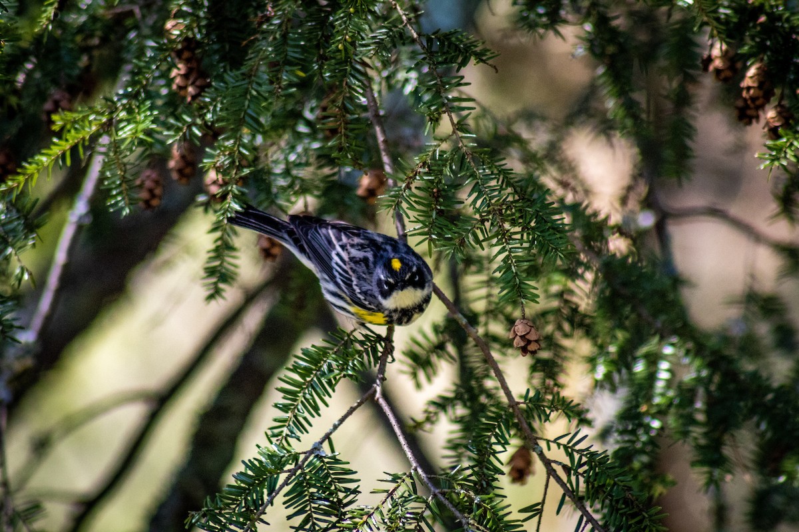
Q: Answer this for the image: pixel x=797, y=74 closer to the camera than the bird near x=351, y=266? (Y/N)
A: Y
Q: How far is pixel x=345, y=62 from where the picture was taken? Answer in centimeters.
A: 36.0 cm
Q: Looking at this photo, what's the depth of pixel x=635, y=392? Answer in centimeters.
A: 43.8 cm
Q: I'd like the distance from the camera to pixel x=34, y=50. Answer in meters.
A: 0.413 m
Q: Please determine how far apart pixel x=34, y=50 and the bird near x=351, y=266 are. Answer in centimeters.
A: 19.6 cm
